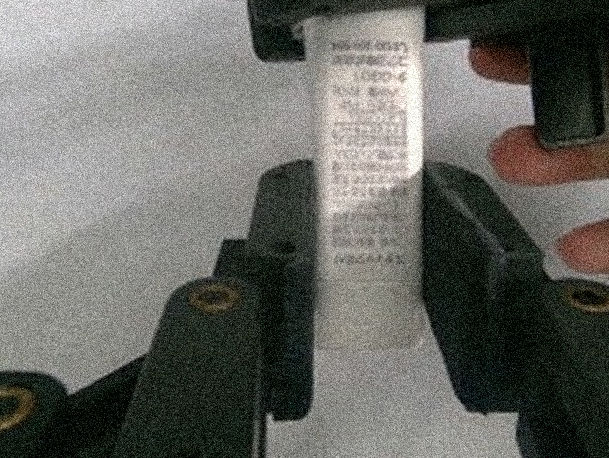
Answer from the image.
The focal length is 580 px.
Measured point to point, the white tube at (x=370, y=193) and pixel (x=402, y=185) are 0.6 cm apart.
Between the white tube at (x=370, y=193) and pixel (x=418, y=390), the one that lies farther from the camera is pixel (x=418, y=390).
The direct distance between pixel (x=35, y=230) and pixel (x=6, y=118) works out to 3.2 cm.
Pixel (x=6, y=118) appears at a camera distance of 15.1 cm.
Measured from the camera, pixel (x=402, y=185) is 9.8 cm away.
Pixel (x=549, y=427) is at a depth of 7.3 cm.
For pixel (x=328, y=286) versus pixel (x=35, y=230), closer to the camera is pixel (x=328, y=286).
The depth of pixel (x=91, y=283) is 14.5 cm.
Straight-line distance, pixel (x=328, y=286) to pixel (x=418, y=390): 9.3 cm.
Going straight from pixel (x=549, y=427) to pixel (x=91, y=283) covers 11.1 cm.
